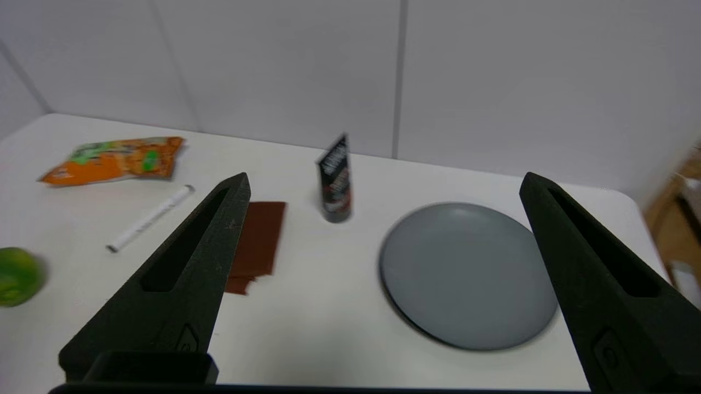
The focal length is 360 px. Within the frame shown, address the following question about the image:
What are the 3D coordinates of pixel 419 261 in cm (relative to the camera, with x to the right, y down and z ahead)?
(8.9, 8.1, 48.2)

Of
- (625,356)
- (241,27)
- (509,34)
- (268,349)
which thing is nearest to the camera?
(625,356)

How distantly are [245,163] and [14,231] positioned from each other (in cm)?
36.3

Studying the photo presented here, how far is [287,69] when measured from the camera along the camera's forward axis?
0.602m

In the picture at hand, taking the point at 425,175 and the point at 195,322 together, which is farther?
the point at 425,175

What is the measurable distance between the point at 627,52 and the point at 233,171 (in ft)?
2.055

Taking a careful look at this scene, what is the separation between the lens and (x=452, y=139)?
0.613 m

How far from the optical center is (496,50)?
0.493 metres

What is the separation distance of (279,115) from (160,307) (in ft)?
2.093

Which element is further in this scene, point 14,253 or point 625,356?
point 14,253

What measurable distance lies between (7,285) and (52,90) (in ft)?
1.790

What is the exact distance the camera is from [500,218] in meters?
0.532

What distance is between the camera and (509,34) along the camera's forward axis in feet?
1.561

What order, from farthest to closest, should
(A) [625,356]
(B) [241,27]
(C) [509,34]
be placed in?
(B) [241,27]
(C) [509,34]
(A) [625,356]

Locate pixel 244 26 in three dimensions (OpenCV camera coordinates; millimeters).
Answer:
(-174, -281, 569)

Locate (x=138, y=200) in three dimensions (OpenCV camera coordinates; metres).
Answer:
(-0.366, -0.003, 0.604)

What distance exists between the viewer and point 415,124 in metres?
0.610

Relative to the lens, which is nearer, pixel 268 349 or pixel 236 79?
pixel 268 349

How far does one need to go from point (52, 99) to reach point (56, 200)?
353mm

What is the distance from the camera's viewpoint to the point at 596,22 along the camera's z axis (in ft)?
1.448

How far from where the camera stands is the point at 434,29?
0.496 meters

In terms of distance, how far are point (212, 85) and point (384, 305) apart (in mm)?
508

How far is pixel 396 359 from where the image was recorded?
40.2 centimetres
